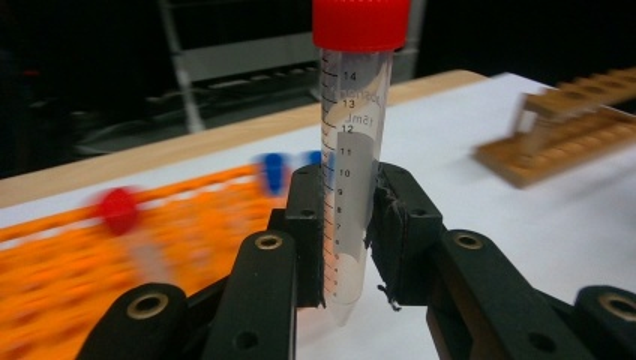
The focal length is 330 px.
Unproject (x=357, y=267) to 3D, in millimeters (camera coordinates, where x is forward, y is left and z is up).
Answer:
(100, -12, -27)

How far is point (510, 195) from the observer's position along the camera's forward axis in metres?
0.319

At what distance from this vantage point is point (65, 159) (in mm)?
1348

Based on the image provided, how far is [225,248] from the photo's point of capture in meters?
0.210

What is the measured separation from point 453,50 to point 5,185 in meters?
1.411

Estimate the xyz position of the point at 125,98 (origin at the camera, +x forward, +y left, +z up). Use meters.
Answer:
(1.519, 0.906, 0.387)

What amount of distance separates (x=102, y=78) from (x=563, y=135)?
175.0cm

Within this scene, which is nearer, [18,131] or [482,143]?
[482,143]

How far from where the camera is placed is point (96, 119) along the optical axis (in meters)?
1.745

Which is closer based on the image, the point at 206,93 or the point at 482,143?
the point at 482,143

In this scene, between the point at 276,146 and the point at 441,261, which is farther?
the point at 276,146

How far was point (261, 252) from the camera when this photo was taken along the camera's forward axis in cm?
6.6

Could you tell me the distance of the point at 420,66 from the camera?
151.7 centimetres

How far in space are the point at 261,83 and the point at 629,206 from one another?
2112mm

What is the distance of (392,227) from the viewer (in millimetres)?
80

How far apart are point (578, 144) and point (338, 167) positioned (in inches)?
15.85

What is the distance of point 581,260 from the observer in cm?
25.7

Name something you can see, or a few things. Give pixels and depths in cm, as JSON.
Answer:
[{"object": "red cap", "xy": [360, 27], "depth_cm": 6.4}]
